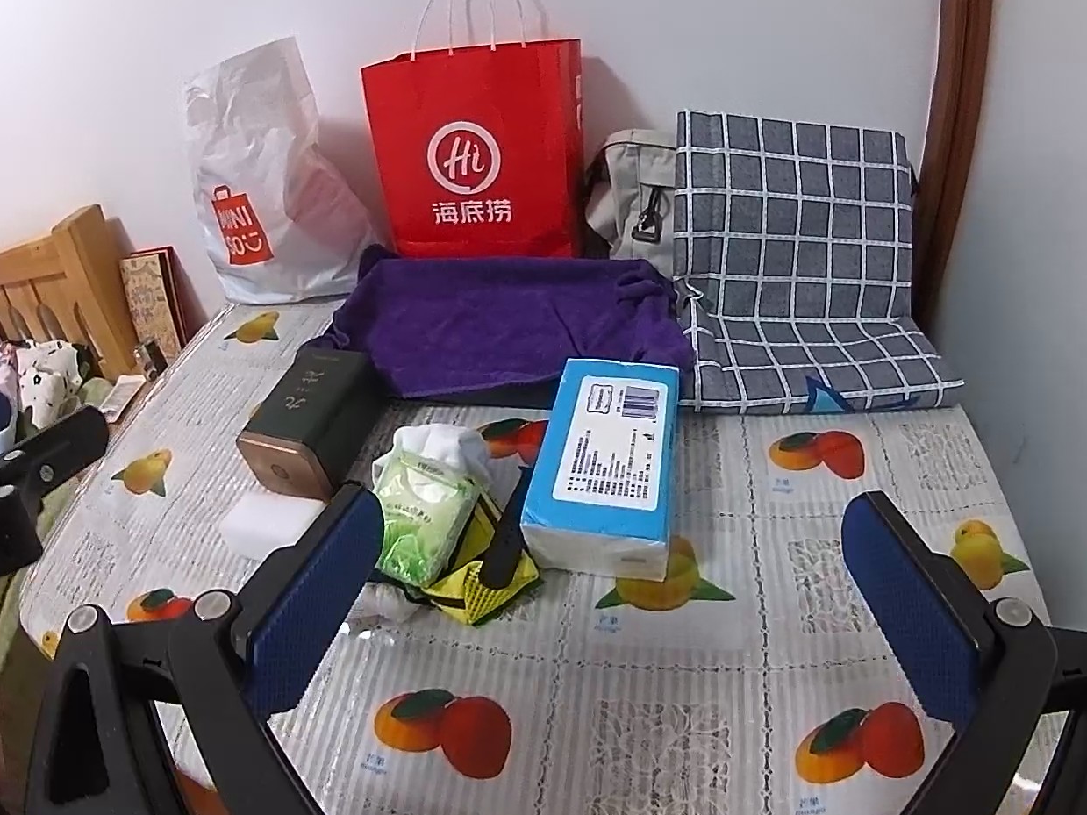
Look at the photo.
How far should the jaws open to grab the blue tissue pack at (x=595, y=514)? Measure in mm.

87 mm.

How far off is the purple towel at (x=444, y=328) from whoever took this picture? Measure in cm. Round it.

56 cm.

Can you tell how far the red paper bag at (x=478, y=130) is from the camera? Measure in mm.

537 mm.

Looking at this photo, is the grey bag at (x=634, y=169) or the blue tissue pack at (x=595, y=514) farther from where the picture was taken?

The grey bag.

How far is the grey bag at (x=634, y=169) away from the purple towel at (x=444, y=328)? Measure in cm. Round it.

27 cm.

